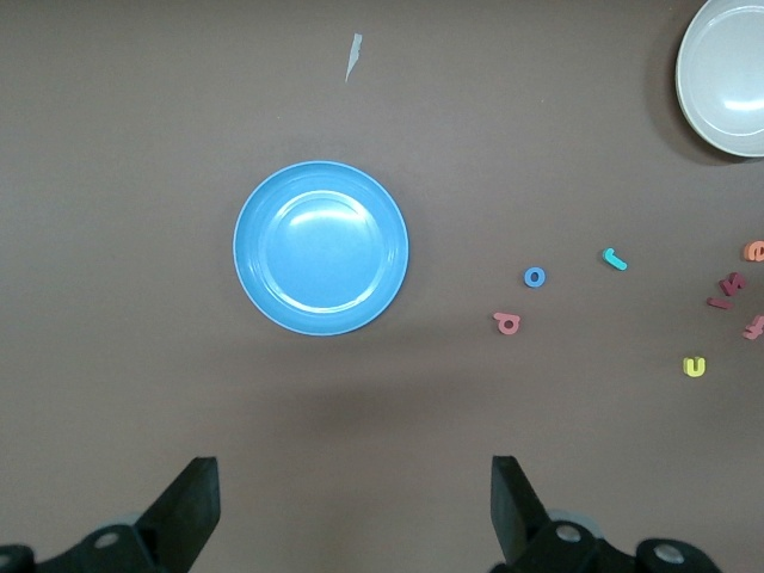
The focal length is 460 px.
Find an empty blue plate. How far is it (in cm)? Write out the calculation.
Location: (319, 248)
Edges: (233, 248), (408, 248)
Span in the image = 408 - 233 = 175 px
Real span ≈ 19.8 cm
Distance = focal length · real span / span in the image = 460 · 19.8 / 175 = 52.0 cm
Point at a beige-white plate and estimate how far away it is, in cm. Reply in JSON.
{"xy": [728, 71], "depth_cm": 53.5}
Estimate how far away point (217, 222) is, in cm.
53.9
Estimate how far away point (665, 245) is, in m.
0.563
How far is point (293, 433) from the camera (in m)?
0.571
